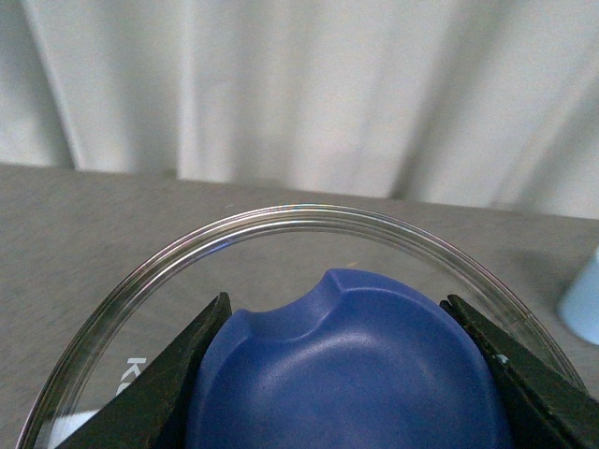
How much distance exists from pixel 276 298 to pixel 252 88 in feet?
0.754

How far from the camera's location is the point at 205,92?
0.389 m

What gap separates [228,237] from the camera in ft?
0.467

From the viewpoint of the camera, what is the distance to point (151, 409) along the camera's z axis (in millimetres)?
62

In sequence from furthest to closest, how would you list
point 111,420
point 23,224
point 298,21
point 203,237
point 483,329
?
1. point 23,224
2. point 298,21
3. point 203,237
4. point 483,329
5. point 111,420

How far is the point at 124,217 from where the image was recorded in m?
0.425

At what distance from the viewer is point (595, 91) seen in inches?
16.37

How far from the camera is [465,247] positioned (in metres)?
0.448

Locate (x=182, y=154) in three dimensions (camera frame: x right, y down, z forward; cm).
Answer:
(-14.1, -9.1, 45.2)

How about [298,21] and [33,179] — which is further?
[33,179]

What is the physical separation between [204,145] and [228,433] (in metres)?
0.409

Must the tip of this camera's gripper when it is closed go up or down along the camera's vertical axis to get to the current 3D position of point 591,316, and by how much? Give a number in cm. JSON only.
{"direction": "down", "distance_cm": 6.1}

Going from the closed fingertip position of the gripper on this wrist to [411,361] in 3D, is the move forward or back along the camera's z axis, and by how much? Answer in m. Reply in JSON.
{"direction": "back", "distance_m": 0.024}

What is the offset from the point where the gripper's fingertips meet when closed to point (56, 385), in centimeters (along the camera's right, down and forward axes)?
(-8.2, 2.6, 1.0)

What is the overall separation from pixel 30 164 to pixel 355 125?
40.9 cm

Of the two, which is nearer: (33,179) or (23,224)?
(23,224)

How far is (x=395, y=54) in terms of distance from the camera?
372 millimetres

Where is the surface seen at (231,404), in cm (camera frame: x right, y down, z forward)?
(-1.3, 3.4, 7.1)

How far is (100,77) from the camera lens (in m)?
0.383

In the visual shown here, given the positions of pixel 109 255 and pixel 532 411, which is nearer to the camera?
pixel 532 411

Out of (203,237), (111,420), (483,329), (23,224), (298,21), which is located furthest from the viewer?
(23,224)

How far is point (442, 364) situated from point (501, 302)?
0.076m

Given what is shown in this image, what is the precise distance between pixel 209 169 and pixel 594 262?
1.402 ft

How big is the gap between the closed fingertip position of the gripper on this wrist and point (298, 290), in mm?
275

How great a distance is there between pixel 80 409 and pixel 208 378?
0.219ft

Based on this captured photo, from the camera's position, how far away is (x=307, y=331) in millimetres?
78

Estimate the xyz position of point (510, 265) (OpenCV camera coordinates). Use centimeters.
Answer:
(24.9, 4.1, 43.5)
